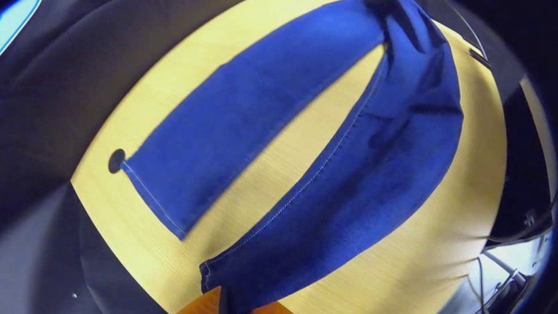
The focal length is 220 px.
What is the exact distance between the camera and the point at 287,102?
0.250 metres

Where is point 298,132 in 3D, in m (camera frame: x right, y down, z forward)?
(0.022, -0.031, 0.235)

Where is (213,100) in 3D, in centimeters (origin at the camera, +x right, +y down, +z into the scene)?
(-8.2, -8.6, 26.8)

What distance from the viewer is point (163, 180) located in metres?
0.236

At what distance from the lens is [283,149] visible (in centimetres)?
23.0

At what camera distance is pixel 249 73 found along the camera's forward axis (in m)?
0.277

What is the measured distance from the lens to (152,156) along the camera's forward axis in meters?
0.249

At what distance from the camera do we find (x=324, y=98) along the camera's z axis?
0.808 feet

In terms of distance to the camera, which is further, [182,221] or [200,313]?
[182,221]

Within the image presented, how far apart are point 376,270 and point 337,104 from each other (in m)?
0.203

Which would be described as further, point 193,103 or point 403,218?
point 193,103

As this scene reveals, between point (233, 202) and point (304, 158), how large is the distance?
9.1 centimetres

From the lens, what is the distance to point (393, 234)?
0.581 ft

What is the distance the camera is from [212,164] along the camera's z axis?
0.766 feet

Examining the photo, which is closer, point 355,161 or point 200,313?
point 200,313

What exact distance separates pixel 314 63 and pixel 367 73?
72 mm

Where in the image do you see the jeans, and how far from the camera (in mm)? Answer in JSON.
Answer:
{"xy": [344, 173], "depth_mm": 208}

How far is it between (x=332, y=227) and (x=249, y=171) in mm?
106
